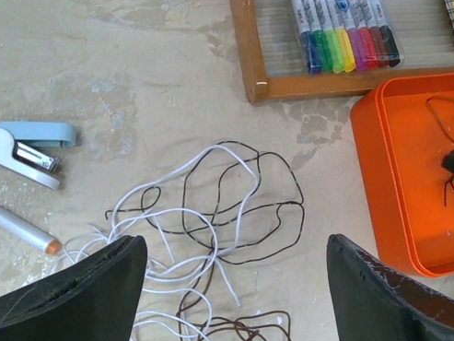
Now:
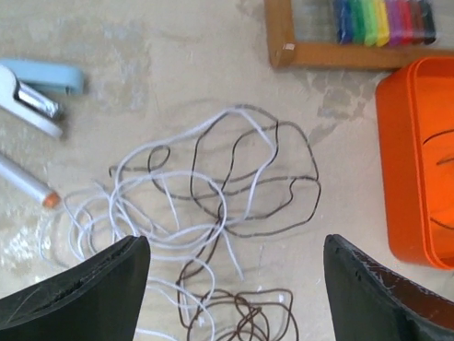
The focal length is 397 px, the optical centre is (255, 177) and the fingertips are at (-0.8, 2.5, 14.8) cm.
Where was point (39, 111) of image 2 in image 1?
[36, 165]
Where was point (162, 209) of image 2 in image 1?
[158, 245]
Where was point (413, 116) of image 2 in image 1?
[385, 133]
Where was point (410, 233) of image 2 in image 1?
[396, 245]
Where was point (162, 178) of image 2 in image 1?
[155, 216]
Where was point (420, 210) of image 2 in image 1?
[402, 222]
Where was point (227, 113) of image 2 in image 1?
[211, 150]
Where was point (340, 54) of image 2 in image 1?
[311, 84]
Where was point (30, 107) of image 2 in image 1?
[29, 162]
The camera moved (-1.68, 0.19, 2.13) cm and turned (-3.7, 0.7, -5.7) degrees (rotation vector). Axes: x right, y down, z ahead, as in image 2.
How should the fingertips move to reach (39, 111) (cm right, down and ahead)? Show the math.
In image 1: (36, 165)
Lens distortion: small
Corrected for the turn = (36, 165) rotated by (3.7, -0.7, 5.7) degrees = (32, 117)
Shift in x = 32 − 39 = -7 px, too small to triangulate
Depth ≈ 29.3 cm
Right of the camera ≈ -16.1 cm
Down from the camera ≈ -4.9 cm
From the fingertips = (right, down, depth) − fingertips = (-16.1, -4.9, 29.3) − (-0.8, 2.5, 14.8) = (-15.3, -7.4, 14.5) cm
If I closed now, would that point be between the fingertips? no
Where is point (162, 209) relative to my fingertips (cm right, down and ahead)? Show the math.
In image 1: (158, 245)
Lens distortion: small
Corrected for the turn = (158, 245) rotated by (3.7, -0.7, 5.7) degrees = (149, 209)
Shift in x = 149 − 162 = -13 px
Pixels from centre = 149 − 255 = -106 px
Depth = (focal length × move right − pixels from centre × move ahead) ÷ shift = (397 × (-1.68) − (-106) × 2.13) ÷ (-13) = (-666.96 − (-225.78)) ÷ (-13) = -441.18 ÷ (-13) = 33.9 cm
Right of the camera = (x − centre x) × depth ÷ focal length = (162 − 255) × 33.9 ÷ 397 = -7.9 cm
Down from the camera = (y − centre y) × depth ÷ focal length = (209 − 177) × 33.9 ÷ 397 = 2.7 cm
From the fingertips = (right, down, depth) − fingertips = (-7.9, 2.7, 33.9) − (-0.8, 2.5, 14.8) = (-7.1, 0.2, 19.1) cm
If I closed now, would that point be between the fingertips? no
